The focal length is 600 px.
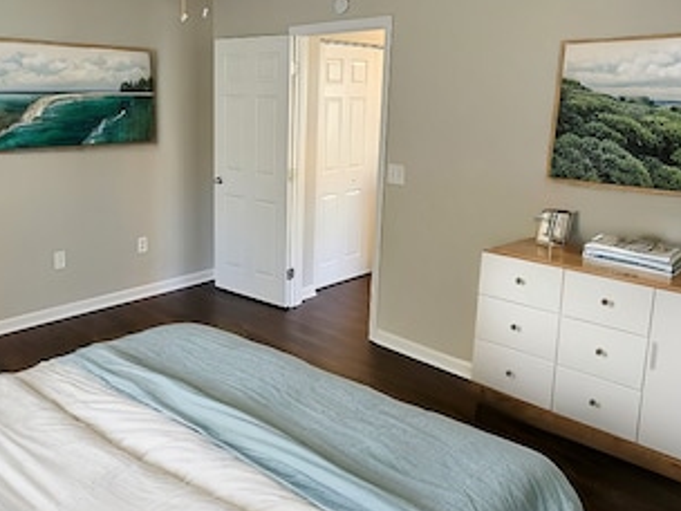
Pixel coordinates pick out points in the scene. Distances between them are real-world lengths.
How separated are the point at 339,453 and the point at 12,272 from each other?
2.96 metres

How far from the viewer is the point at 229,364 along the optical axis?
2175 millimetres

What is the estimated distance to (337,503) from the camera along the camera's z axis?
1.53 m

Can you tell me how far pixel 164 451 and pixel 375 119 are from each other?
3.81m

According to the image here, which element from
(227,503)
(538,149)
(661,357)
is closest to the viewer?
(227,503)

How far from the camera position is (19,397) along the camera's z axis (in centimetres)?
186

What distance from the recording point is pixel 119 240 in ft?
14.1

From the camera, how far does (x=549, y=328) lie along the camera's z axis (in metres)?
2.82

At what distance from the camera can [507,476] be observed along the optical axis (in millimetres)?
1711

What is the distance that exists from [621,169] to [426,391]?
4.94 ft

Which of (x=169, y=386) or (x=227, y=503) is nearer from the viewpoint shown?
(x=227, y=503)

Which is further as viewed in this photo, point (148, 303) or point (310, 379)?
point (148, 303)

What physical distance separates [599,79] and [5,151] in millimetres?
3360

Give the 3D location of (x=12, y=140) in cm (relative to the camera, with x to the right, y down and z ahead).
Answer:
(-208, -73, 349)

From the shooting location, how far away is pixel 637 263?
2.65 m

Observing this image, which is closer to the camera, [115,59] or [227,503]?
[227,503]

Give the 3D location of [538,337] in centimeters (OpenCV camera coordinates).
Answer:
(87, 35, 287)

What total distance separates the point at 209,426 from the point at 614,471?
1874mm

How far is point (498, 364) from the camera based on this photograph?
302 centimetres

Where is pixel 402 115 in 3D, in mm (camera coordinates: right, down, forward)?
(346, -851, 3555)

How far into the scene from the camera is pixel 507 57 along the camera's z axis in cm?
311

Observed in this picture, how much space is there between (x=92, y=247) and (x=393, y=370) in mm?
2256

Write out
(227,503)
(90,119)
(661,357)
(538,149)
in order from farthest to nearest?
(90,119), (538,149), (661,357), (227,503)
